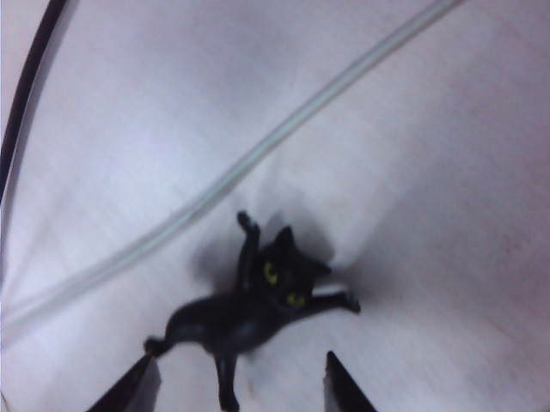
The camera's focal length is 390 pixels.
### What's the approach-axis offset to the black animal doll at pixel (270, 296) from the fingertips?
0.6 in

